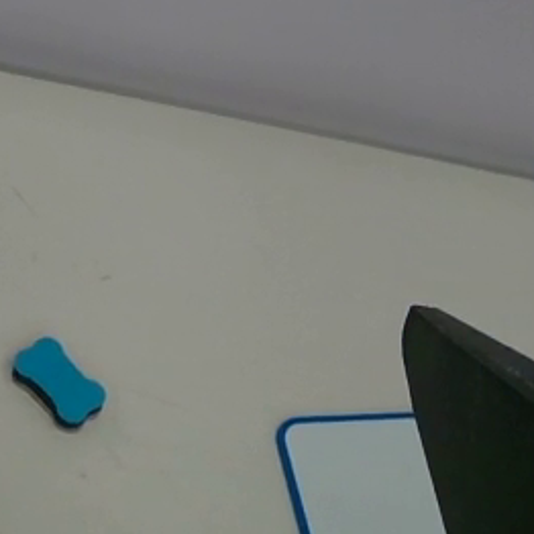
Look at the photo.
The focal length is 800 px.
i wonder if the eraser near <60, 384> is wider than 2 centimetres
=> Yes.
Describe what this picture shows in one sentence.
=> A blue bone-shaped eraser and part of a blue-edged whiteboard lie on an off-white surface, with a dark gripper finger reaching in from the right.
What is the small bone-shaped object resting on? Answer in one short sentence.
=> It is resting on a plain off-white surface.
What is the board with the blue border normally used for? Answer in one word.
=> Writing
